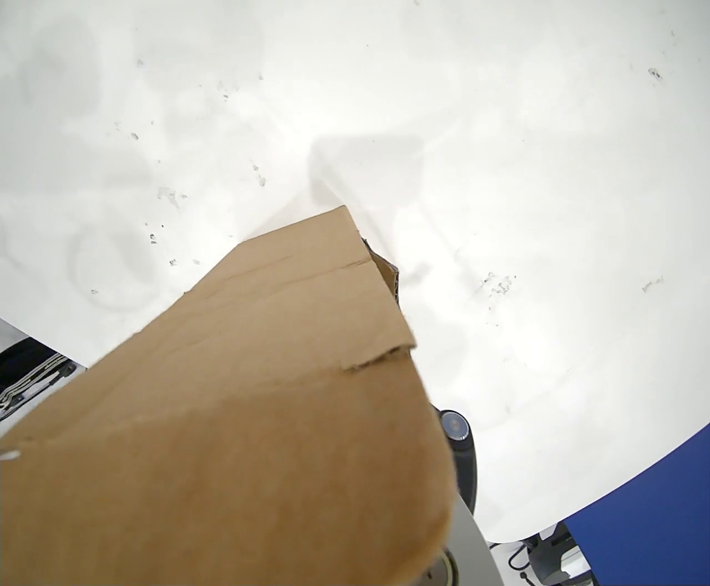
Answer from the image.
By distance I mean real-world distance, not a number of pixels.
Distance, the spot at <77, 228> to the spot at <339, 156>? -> 19.3 centimetres
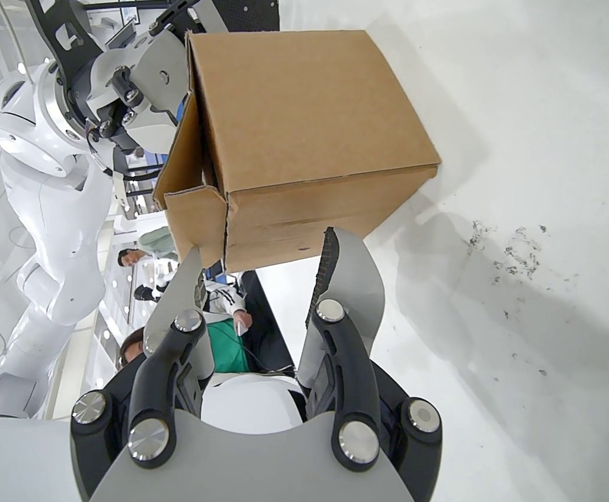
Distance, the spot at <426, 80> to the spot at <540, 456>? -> 13.3 centimetres
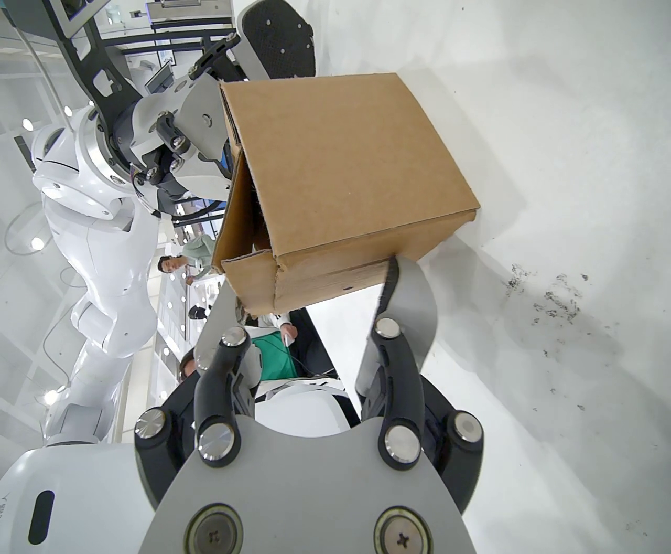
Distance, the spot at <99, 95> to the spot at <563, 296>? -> 29.0 centimetres
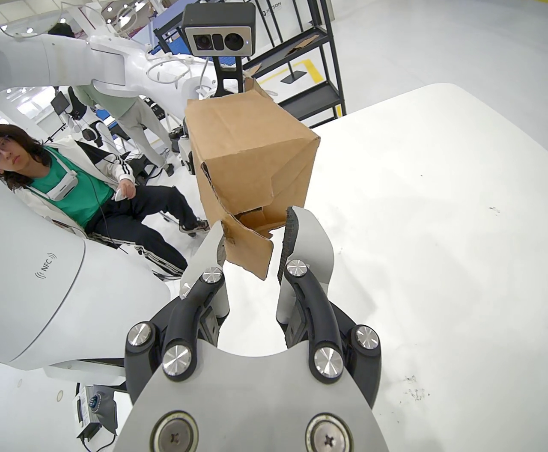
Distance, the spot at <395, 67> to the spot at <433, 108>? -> 202.2 centimetres
